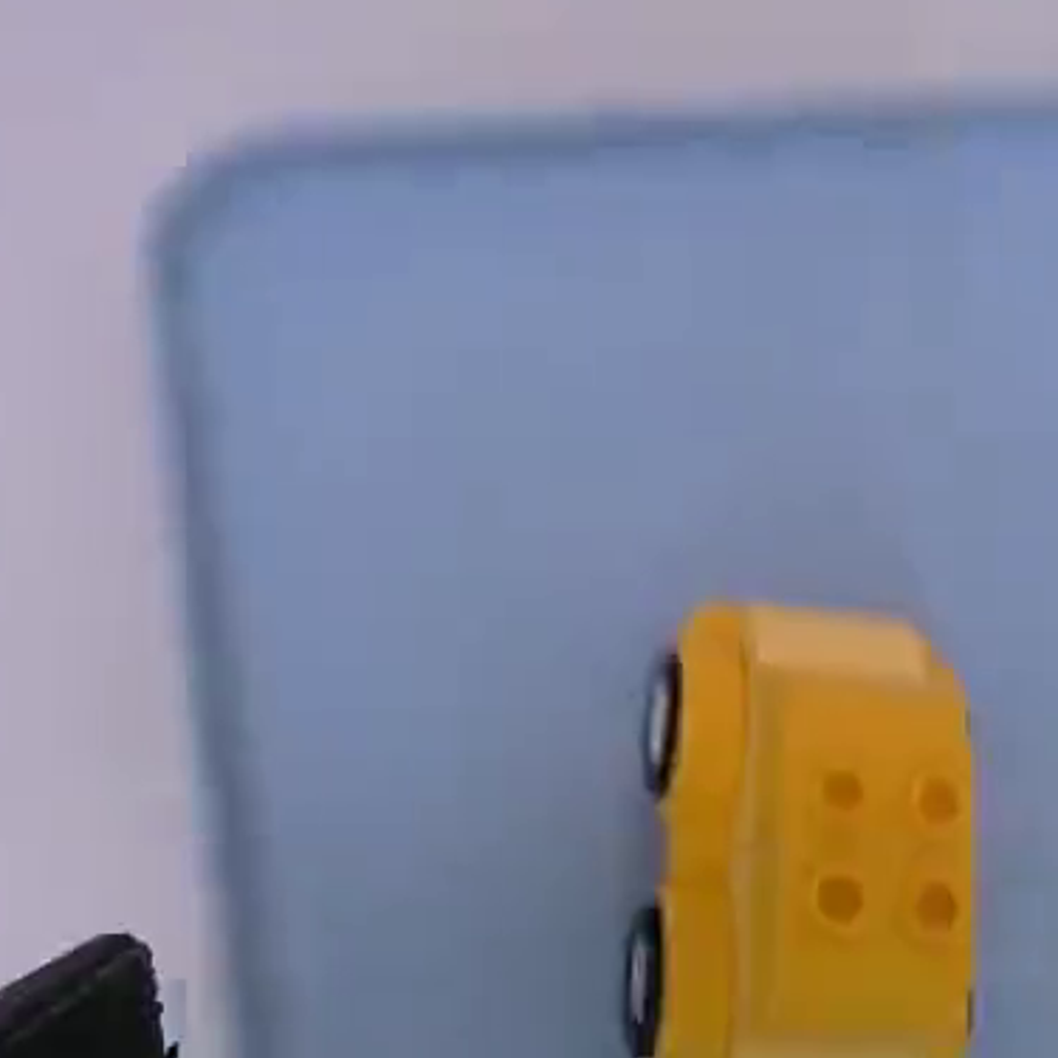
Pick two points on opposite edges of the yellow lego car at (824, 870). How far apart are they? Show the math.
True size ≈ 5.2 cm
Opposite edges: (665, 863), (973, 877)
Size in pixels = √((973 - 665)² + (877 - 863)²) = 308 px
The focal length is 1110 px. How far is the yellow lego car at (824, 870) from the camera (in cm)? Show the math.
Depth = focal length × true size / size in pixels = 1110 × 5.2 / 308 = 18.7 cm
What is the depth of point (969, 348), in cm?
28.6
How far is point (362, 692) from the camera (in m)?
0.23
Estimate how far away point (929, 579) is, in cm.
26.5
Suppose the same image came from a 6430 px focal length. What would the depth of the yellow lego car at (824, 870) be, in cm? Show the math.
Depth = focal length × true size / size in pixels = 6430 × 5.2 / 308 = 108.6 cm
